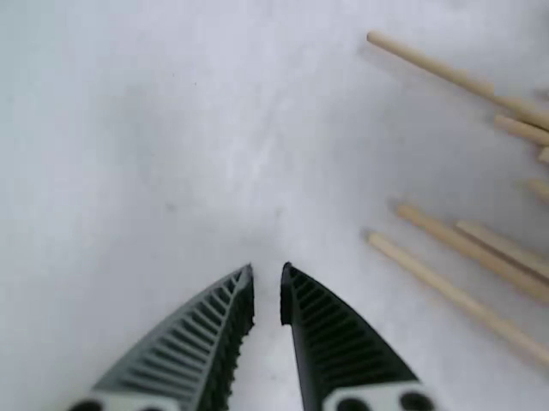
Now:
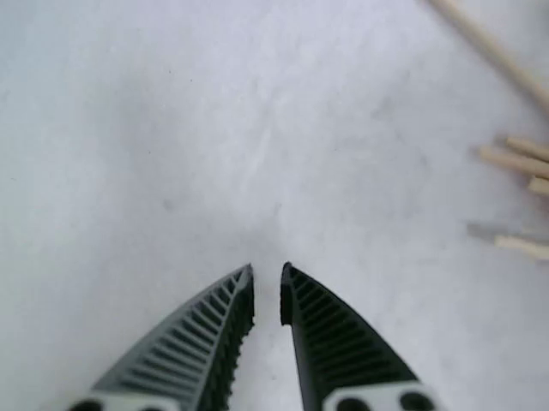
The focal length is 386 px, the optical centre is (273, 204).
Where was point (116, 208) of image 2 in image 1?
[120, 209]
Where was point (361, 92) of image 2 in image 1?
[363, 97]
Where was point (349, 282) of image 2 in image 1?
[349, 285]
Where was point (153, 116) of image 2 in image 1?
[157, 119]
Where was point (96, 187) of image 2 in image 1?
[100, 188]
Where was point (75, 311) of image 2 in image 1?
[79, 310]
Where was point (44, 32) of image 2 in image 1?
[50, 35]
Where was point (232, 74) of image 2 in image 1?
[235, 78]
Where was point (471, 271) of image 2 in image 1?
[470, 274]
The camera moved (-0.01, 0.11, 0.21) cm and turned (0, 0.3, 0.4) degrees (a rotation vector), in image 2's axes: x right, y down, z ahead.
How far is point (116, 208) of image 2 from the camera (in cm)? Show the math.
Same point in image 1: (120, 209)
Lens distortion: small
With the camera's turn undone = (120, 209) rotated by (0, -0.3, -0.4) degrees = (118, 210)
Disparity in x = 118 - 116 = 2 px, too small to triangulate
Estimated depth ~ 18.2 cm
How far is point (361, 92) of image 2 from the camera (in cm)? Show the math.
Same point in image 1: (363, 97)
Lens distortion: small
With the camera's turn undone = (363, 97) rotated by (0, -0.3, -0.4) degrees = (360, 97)
Disparity in y = 97 - 92 = 5 px, too small to triangulate
Estimated depth ~ 16.6 cm
